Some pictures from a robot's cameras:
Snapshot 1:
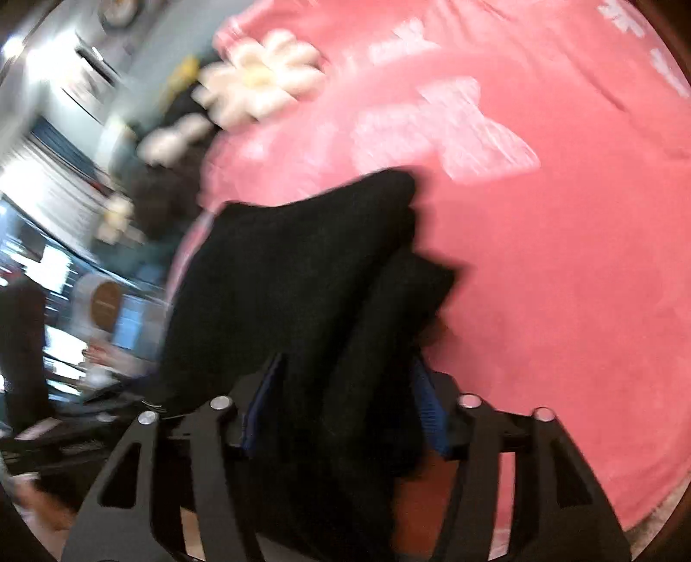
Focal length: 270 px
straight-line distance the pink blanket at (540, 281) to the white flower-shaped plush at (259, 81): 109.1 cm
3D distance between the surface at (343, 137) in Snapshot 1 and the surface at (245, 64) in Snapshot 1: 86.5 cm
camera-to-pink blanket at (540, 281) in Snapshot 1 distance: 16.5 cm
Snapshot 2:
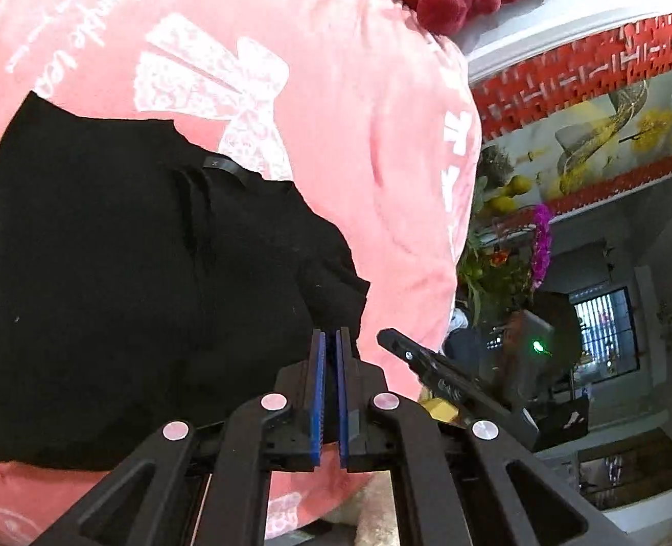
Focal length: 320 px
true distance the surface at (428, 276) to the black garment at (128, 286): 52.1 cm
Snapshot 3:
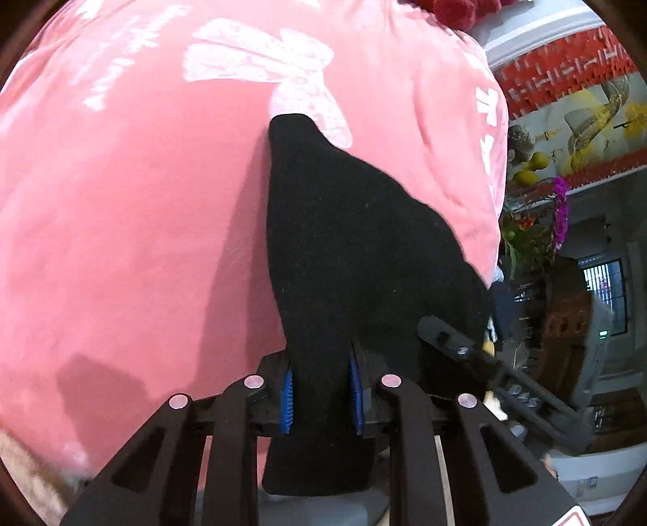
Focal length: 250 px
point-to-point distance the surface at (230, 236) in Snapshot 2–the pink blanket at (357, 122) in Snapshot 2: 46.9 cm
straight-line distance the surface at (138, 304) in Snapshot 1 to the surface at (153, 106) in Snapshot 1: 166.5 cm
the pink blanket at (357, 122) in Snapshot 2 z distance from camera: 60.9 cm
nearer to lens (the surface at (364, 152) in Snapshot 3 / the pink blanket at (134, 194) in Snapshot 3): the pink blanket at (134, 194) in Snapshot 3
